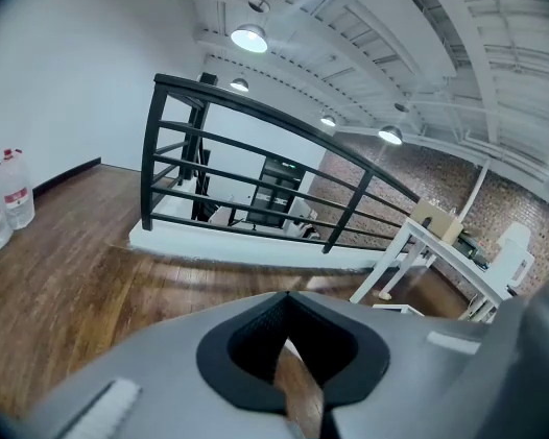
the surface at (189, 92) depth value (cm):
58.0
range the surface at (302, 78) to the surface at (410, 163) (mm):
3678
